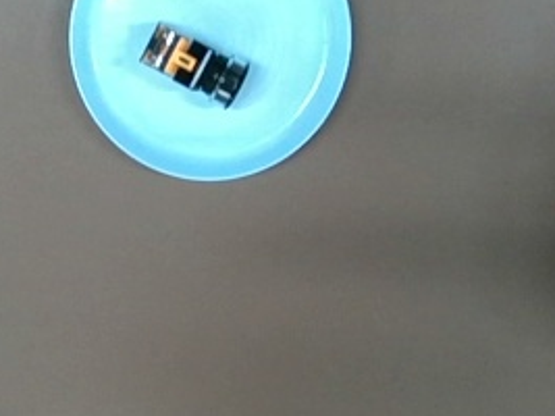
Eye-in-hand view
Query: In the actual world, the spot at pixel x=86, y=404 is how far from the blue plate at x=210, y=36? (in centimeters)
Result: It's about 29.0 centimeters.
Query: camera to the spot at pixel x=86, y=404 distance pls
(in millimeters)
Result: The camera is 602 millimeters from the spot at pixel x=86, y=404.
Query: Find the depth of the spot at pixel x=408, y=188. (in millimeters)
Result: Looks like 581 millimeters.
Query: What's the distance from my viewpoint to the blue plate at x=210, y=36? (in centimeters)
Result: The camera is 54.2 centimeters from the blue plate at x=210, y=36.
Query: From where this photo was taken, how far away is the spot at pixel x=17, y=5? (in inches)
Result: It's 20.9 inches away.
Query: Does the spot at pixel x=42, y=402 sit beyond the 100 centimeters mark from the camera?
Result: nope
